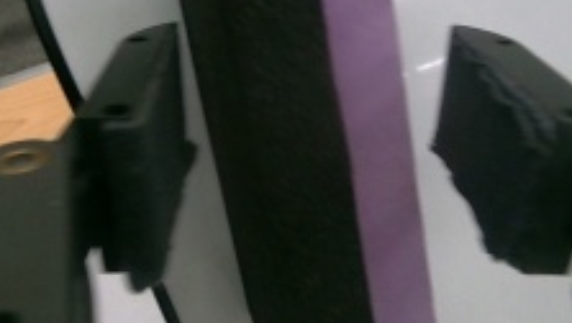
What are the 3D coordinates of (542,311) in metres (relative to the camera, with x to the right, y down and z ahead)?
(0.087, 0.051, 0.194)

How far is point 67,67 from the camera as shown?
132mm

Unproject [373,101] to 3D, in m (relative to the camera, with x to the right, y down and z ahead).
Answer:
(0.016, -0.011, 0.103)

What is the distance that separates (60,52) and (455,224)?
0.400ft

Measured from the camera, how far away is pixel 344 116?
0.102 m

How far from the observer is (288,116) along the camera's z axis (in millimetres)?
100

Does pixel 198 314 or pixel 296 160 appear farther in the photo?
pixel 198 314

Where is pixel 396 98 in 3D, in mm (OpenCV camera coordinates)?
(21, -12, 104)

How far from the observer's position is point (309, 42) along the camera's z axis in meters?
0.097

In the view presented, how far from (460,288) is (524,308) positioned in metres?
0.029

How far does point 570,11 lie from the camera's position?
168mm

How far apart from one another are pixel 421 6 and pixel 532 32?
0.039m

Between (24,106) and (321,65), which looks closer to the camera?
(321,65)

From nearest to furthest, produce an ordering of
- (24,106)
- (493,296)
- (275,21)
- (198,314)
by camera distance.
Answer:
(275,21) → (198,314) → (493,296) → (24,106)

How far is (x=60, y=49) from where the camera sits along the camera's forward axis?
131 millimetres

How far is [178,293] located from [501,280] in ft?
0.342

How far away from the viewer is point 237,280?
15.1cm

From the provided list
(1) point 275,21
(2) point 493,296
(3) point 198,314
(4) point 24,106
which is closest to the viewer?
(1) point 275,21

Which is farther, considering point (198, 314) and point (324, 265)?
point (198, 314)

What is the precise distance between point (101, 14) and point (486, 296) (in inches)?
5.67

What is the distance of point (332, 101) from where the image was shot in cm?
10.1

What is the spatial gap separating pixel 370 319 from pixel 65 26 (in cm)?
9.5

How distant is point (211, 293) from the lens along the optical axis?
0.491 ft
